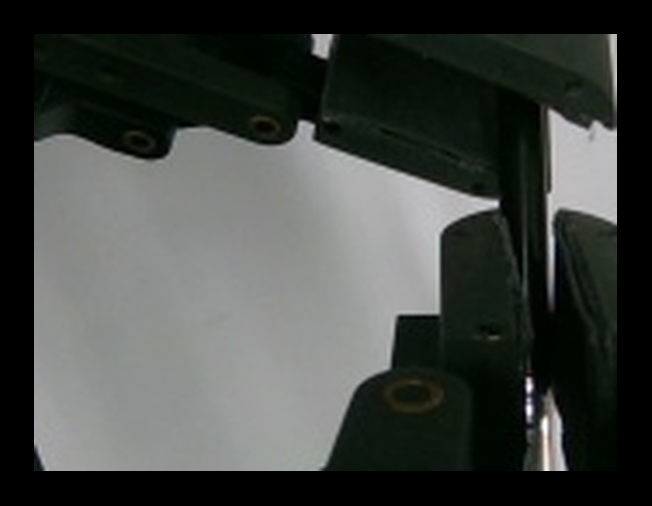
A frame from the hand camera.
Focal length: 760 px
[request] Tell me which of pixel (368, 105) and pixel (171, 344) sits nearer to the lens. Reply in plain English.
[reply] Pixel (368, 105), I think.
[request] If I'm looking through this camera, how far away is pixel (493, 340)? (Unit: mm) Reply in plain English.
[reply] The camera is 72 mm from pixel (493, 340).
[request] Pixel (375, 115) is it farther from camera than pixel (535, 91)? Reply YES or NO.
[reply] YES
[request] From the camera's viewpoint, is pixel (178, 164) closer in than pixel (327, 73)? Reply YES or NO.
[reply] NO
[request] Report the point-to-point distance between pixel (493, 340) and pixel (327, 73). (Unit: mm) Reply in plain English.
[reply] Best guess: 64 mm.
